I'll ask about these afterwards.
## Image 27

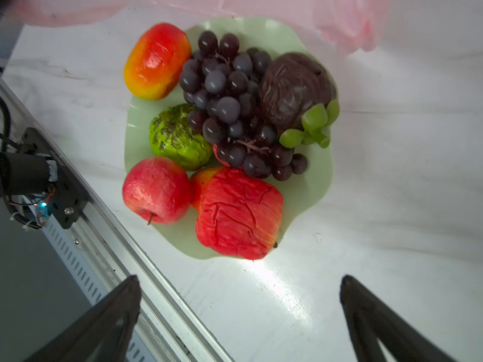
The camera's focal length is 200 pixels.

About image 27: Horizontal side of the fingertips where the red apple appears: left
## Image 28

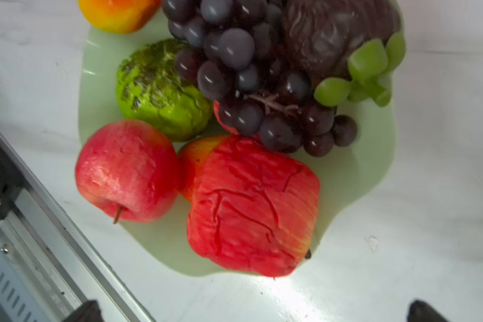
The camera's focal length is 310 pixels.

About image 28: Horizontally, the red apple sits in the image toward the left.
